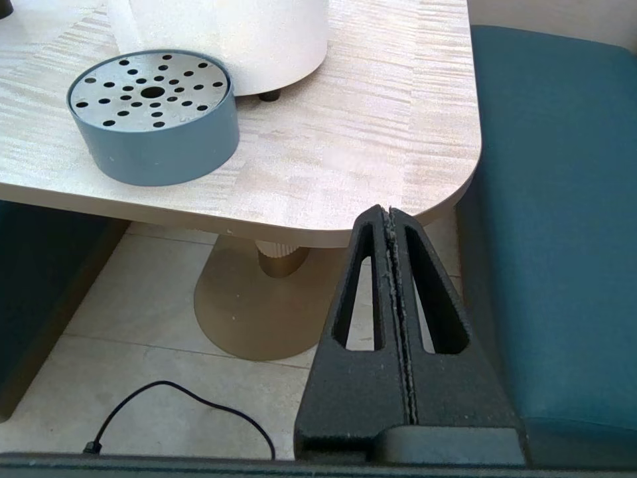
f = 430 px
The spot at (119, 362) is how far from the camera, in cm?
About 101.0 centimeters.
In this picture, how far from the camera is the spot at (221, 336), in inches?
41.1 inches or so.
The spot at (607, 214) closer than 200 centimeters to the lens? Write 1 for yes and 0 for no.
1
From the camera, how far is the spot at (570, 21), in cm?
122.6 centimeters, roughly.
